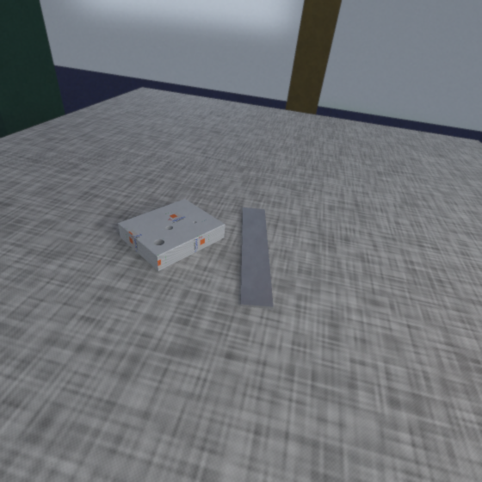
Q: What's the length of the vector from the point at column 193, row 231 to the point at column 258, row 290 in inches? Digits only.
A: 4.0
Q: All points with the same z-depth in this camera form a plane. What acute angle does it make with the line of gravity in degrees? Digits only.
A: 36
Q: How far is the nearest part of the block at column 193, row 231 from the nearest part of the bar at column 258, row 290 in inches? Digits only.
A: 0.9
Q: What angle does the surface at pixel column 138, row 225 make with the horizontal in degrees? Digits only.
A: 0
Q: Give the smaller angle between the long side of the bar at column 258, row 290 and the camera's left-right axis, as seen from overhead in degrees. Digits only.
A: 89
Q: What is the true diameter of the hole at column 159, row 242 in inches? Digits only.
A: 0.4
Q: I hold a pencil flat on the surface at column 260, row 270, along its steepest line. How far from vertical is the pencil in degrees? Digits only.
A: 90
